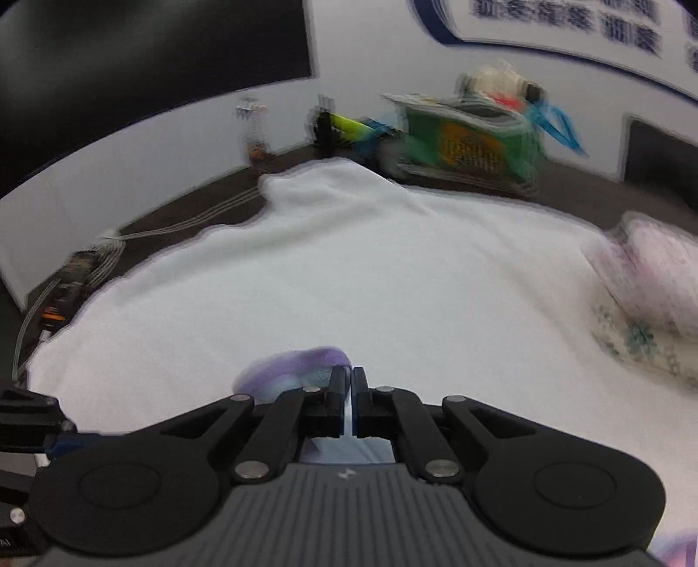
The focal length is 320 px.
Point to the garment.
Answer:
(292,371)

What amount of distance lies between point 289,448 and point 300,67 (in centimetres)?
271.9

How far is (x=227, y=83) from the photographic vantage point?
1.705m

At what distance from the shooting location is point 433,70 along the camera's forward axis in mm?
2101

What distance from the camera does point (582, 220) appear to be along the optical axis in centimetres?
43.3

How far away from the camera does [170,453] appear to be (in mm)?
55

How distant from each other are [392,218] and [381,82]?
8.657 feet

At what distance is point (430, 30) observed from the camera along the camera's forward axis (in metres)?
1.891

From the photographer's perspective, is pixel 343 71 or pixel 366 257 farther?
pixel 343 71

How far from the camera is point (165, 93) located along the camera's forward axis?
4.673 feet

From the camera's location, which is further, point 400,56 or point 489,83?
point 400,56

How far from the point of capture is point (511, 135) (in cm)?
47.3

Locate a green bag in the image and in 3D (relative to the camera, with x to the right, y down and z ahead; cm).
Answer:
(471, 143), at (23.0, -28.5, 53.3)

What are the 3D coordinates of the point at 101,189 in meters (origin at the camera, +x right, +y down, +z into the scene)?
(-1.398, -0.603, 1.386)

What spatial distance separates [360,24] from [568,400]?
3.100 meters

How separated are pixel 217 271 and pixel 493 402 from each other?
341 mm

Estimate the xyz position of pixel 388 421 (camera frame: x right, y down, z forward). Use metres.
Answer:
(0.011, 0.036, 0.087)

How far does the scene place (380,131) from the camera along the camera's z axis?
0.697 m

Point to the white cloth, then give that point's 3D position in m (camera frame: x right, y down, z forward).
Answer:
[349,262], at (0.001, -0.039, 0.377)

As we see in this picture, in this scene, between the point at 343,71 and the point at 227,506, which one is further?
the point at 343,71
